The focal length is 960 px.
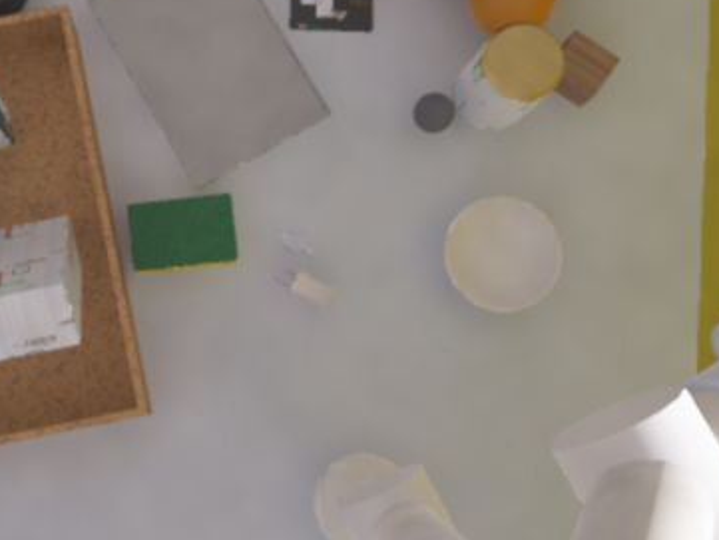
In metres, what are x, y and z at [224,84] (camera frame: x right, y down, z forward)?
(-0.140, -0.190, 0.977)

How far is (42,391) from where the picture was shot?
90.9 cm

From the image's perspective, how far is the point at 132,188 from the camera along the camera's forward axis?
0.951m

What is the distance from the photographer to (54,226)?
882 millimetres

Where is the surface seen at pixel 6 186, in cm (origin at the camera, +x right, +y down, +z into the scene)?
(-35.7, -8.6, 92.8)

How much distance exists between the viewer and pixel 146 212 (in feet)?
3.013

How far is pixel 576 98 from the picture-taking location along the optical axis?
1.020 m

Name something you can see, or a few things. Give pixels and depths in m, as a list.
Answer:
- bowl (502,254): 0.998 m
- block (584,68): 0.999 m

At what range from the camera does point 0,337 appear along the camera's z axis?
76.9 centimetres

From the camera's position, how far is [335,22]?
3.299 feet

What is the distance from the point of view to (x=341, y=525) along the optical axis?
0.908m
